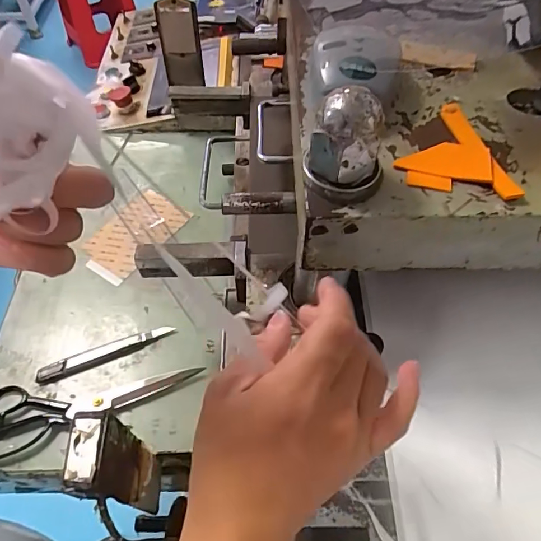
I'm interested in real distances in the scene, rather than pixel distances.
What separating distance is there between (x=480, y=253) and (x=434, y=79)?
0.160m

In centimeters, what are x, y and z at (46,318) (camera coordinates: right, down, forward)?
(-29.5, 6.4, 58.3)

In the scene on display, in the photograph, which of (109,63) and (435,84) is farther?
(109,63)

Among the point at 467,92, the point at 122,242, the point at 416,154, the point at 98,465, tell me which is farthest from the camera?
the point at 122,242

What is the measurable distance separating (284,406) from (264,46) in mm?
474

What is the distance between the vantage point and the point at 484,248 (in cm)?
31.2

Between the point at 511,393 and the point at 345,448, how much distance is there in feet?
0.797

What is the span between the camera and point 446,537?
0.316m

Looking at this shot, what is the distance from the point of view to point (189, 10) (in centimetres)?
63.1

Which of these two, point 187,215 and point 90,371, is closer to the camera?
point 90,371

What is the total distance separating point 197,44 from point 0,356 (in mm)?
528

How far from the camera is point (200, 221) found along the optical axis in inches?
26.75

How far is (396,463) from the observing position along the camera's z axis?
337 millimetres

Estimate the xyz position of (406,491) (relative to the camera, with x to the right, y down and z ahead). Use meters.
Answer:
(0.099, 0.162, 0.325)

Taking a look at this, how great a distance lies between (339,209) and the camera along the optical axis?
0.941 feet

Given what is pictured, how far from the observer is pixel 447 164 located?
30.7cm

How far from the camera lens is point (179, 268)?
0.452 m

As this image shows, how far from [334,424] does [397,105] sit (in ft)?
0.846

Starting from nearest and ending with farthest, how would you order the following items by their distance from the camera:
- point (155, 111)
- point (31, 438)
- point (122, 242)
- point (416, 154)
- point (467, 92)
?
point (416, 154), point (467, 92), point (31, 438), point (122, 242), point (155, 111)

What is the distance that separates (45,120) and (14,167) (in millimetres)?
21

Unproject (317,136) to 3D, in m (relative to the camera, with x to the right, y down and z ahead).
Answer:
(0.028, -0.080, 0.266)

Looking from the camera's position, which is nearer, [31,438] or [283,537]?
[283,537]

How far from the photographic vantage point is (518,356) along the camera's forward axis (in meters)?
0.395
